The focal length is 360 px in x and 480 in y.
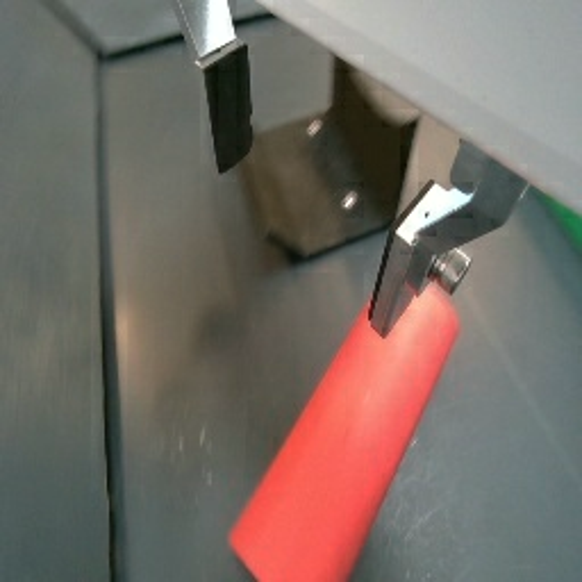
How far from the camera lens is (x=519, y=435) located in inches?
8.16

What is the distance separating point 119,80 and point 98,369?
0.278m

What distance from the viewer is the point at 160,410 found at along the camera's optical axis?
224 millimetres

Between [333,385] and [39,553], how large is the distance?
0.153 meters

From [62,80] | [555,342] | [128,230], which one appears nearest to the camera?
[555,342]

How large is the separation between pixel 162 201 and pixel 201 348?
0.391 ft

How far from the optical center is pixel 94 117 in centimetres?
35.2

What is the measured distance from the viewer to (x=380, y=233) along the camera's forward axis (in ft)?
0.918

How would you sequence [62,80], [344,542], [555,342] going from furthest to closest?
[62,80] → [555,342] → [344,542]

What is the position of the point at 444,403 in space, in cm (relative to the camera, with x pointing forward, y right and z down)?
(21.8, 9.9, 5.2)

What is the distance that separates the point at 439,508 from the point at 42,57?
43.9 cm

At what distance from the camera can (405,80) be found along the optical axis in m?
0.071

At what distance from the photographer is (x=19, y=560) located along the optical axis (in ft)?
0.519

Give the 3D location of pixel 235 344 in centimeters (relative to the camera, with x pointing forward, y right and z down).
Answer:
(24.3, -3.4, 2.7)

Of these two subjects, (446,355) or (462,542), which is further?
(446,355)

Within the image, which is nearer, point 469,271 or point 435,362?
point 435,362

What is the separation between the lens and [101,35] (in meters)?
0.404

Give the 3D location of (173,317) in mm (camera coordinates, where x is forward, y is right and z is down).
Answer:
(254, -79, 14)

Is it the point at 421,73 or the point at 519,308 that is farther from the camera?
the point at 519,308

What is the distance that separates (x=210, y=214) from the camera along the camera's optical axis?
0.972ft

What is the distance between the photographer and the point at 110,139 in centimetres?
34.6

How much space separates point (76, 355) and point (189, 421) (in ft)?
0.256

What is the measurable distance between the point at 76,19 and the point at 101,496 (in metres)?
0.403
